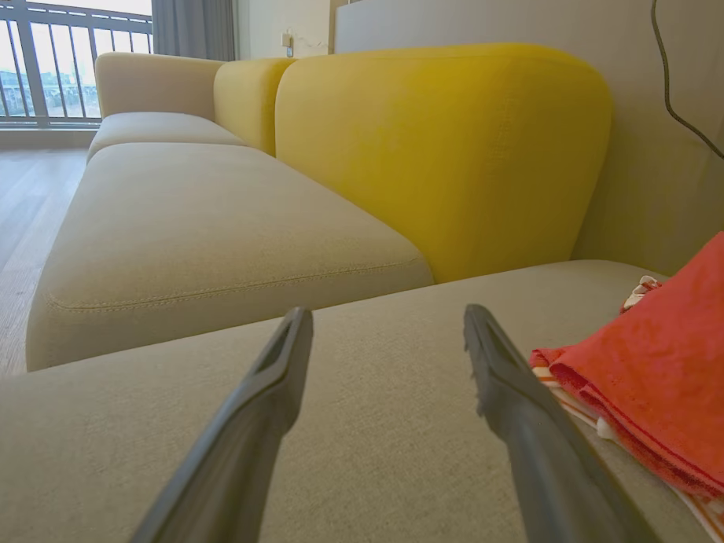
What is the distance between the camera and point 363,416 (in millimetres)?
242

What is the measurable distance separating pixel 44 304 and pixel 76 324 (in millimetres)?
54

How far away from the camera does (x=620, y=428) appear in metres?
0.227

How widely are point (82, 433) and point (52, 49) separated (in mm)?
3918

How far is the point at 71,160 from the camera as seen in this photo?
8.618 ft

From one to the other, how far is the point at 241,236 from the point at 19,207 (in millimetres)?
1769

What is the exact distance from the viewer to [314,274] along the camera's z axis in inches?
21.84

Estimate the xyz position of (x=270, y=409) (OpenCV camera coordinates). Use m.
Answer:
(-0.018, 0.027, 0.076)

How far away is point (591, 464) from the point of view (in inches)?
2.26

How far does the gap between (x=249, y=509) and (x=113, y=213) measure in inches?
28.07

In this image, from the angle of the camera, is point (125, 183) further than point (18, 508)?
Yes

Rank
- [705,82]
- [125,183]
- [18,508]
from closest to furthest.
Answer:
[18,508] → [705,82] → [125,183]

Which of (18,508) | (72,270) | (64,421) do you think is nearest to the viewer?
(18,508)

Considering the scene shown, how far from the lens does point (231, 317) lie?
49.4cm

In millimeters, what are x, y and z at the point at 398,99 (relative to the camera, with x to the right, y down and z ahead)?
(75, -345, 777)

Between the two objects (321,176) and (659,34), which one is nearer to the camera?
(659,34)

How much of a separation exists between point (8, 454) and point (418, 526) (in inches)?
8.89

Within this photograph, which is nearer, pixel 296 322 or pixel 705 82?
pixel 296 322

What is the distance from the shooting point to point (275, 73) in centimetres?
153.1

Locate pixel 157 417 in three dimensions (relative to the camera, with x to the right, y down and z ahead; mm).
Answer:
(-126, 90, 239)

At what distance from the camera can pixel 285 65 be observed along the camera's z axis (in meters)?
1.520

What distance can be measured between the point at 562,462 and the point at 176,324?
18.87 inches

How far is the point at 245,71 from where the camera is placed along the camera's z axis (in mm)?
1773
